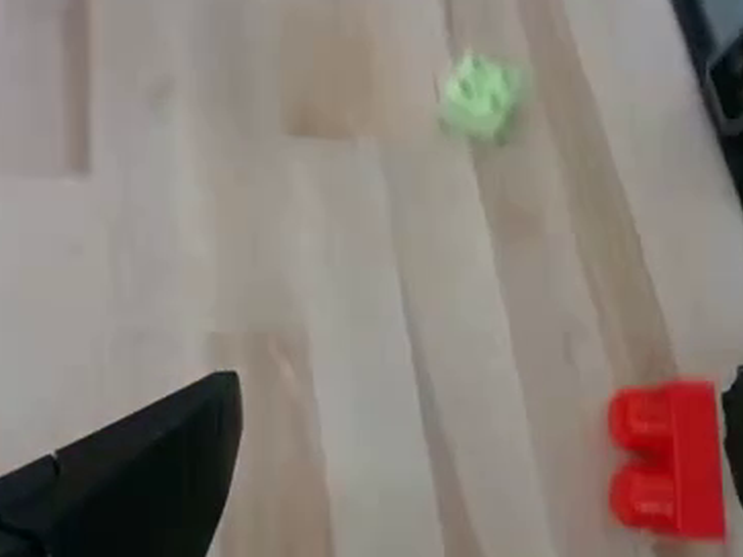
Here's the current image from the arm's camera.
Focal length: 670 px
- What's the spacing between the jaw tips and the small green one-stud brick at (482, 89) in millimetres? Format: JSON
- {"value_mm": 240}
